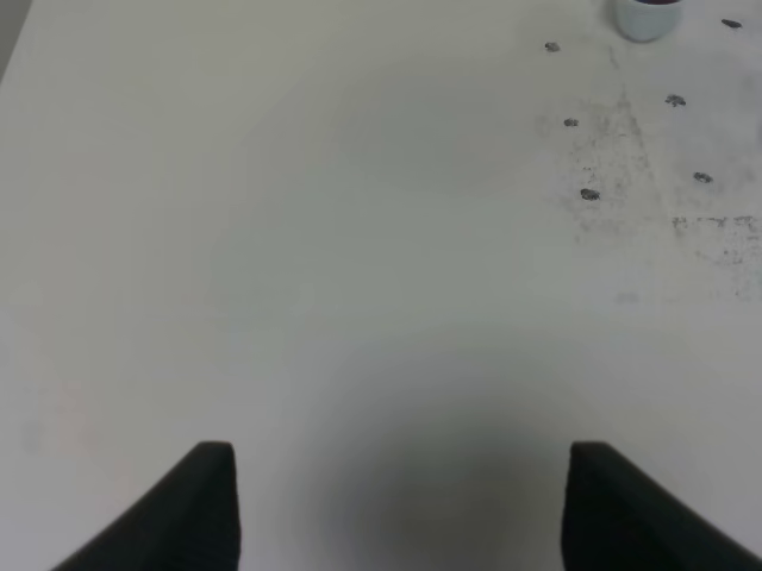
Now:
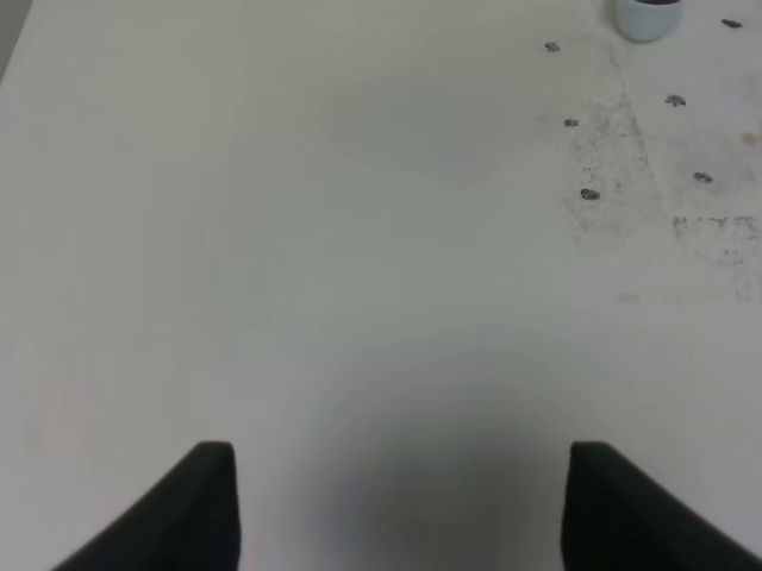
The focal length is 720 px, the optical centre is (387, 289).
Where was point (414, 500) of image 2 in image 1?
[414, 500]
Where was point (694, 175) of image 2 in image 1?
[694, 175]
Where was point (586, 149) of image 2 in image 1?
[586, 149]
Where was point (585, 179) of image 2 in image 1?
[584, 179]
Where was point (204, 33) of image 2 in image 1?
[204, 34]
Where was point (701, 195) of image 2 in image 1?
[701, 195]
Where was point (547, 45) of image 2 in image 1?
[546, 45]
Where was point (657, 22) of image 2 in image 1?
[657, 22]
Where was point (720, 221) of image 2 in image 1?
[720, 221]
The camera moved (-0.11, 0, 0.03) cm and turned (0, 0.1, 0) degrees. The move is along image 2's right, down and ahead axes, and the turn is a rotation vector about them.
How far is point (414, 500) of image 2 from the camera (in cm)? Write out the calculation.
Match in image 1: (414, 500)
Lens distortion: small
Corrected for the turn = (414, 500) rotated by (0, -0.1, 0) degrees = (413, 500)
Parallax in x = 413 - 414 = -1 px, too small to triangulate
Depth ≈ 35.3 cm
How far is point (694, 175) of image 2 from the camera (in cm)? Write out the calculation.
Match in image 1: (694, 175)
Lens distortion: small
Corrected for the turn = (694, 175) rotated by (0, -0.1, 0) degrees = (693, 175)
Parallax in x = 693 - 694 = -1 px, too small to triangulate
Depth ≈ 46.2 cm
